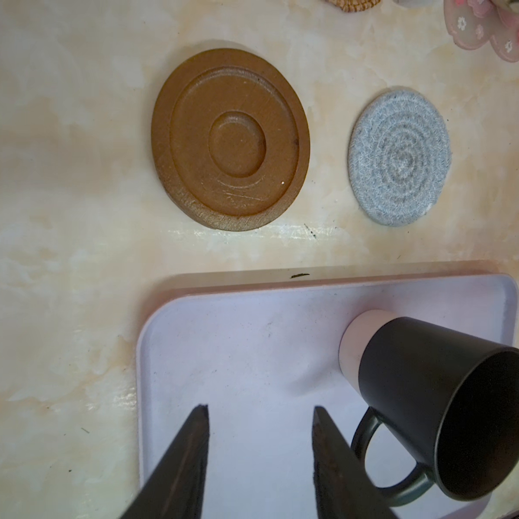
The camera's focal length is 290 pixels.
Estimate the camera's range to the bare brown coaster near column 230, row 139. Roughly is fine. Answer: 20 cm.
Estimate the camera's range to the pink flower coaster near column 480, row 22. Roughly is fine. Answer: 26 cm.
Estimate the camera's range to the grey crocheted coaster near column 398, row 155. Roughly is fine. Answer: 25 cm.
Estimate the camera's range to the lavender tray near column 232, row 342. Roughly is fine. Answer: 22 cm.
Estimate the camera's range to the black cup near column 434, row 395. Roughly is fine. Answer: 16 cm.
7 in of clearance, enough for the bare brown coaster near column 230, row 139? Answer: Yep.
